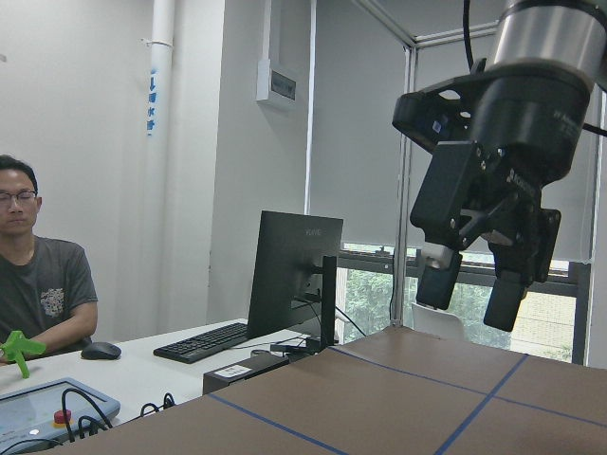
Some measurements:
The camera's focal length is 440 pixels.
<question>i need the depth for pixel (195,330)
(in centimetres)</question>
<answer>That's 161.7cm.</answer>
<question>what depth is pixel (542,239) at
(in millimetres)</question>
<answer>The camera is 367mm from pixel (542,239).</answer>
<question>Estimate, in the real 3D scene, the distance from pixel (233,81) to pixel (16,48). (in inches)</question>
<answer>approx 43.3in</answer>
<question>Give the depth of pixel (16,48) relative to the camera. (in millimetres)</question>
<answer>Pixel (16,48) sits about 2215mm away.</answer>
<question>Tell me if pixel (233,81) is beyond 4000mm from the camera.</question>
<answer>No.</answer>
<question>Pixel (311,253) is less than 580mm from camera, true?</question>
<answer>No.</answer>
